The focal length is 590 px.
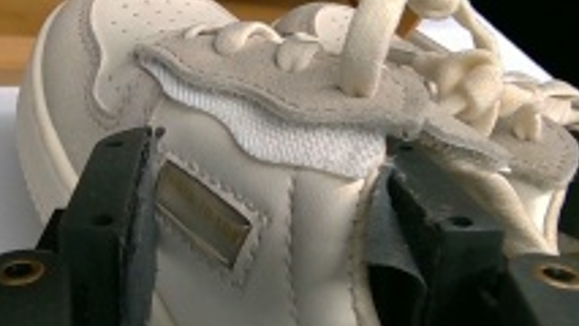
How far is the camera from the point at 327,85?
99mm

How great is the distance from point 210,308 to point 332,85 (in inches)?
1.61

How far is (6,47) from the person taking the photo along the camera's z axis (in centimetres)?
21.6

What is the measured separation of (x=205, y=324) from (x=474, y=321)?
38mm

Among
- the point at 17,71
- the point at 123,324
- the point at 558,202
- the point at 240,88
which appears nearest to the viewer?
the point at 123,324

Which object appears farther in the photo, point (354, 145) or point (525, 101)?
point (525, 101)

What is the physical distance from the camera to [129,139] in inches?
3.63

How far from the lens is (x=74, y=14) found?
0.14 meters

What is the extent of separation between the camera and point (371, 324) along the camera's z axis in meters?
0.08

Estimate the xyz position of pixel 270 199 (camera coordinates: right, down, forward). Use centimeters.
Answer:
(-0.3, 0.5, 8.9)

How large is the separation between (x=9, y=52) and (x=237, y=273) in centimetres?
17.2

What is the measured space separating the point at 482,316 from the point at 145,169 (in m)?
0.05

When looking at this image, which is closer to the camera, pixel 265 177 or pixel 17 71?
pixel 265 177

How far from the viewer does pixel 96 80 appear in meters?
0.12

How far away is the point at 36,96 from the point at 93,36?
19 millimetres

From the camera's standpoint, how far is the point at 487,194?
0.345ft

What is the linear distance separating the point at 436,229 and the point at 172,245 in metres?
0.04

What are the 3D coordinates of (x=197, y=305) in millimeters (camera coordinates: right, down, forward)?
(-15, 22, 91)

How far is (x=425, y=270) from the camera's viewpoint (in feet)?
0.26

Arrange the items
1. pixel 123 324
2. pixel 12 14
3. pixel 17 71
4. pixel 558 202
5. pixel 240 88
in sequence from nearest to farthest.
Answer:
pixel 123 324 < pixel 240 88 < pixel 558 202 < pixel 17 71 < pixel 12 14

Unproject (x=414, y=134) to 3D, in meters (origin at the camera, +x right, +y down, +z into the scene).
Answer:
(0.019, -0.005, 0.097)

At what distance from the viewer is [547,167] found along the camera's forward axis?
0.387ft

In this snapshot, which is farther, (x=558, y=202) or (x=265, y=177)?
(x=558, y=202)
